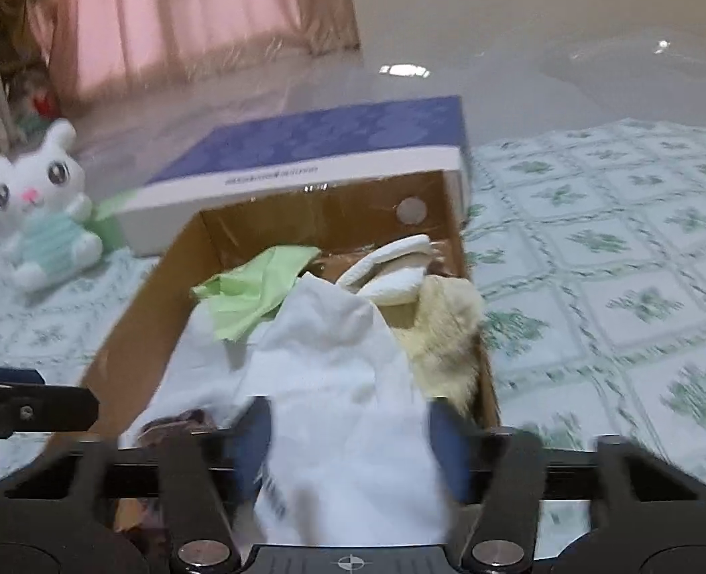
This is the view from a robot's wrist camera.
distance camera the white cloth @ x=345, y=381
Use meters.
0.226 m
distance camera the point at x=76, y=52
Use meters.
1.798 m
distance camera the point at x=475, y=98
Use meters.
0.792 m
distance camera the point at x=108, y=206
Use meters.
0.539 m
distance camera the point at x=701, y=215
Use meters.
0.365 m
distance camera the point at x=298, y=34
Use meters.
1.818 m
